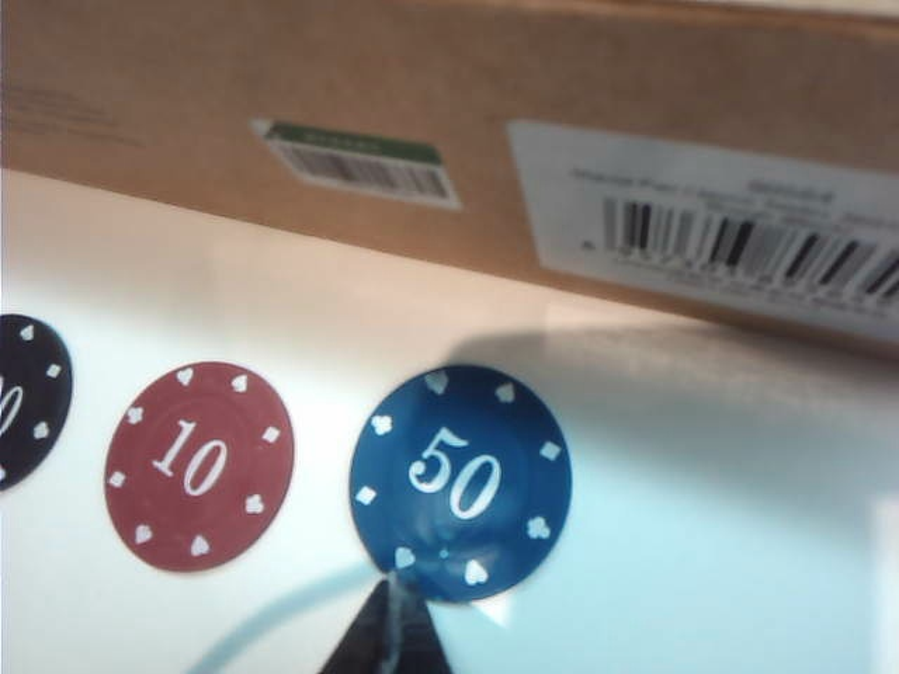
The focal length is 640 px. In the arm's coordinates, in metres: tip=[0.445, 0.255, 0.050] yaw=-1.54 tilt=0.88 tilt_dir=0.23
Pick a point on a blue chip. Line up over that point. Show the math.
Blue chip: pixel (461, 482)
Spot straight below the gripper: (418, 579)
Error right in the picture ~ 0.007 m
Error up in the picture ~ 0.016 m
Picture right, in the arm's axes = (cos(yaw), sin(yaw)) = (cos(-1.54), sin(-1.54)) = (0.031, -1.000)
Picture up, in the arm's axes = (-sin(yaw), cos(yaw)) = (1.000, 0.031)
Move = error right * picture right + error up * picture up = 0.007 * (0.031, -1.000) + 0.016 * (1.000, 0.031) = (0.016, -0.007) m
New position = tip + move = (0.445, 0.255) + (0.016, -0.007) = (0.461, 0.248) m
Distance to move = sqrt(0.016**2 + (-0.007)**2) = 0.017 m
Lined up before the move (within 0.02 m)? 0.017 < 0.02, so yes
